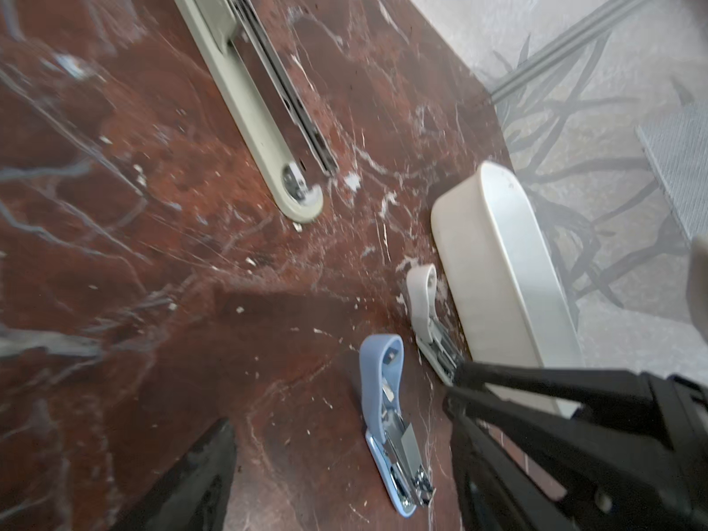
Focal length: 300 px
If the robot collected items in top-down order as shown in the photo, which of the white stapler at (424, 312) or the small blue stapler at (382, 414) would be collected later?
A. the white stapler
B. the small blue stapler
B

Would a sideways shift to the camera's left take the gripper away from or toward the white stapler at (424, 312)?
A. away from
B. toward
A

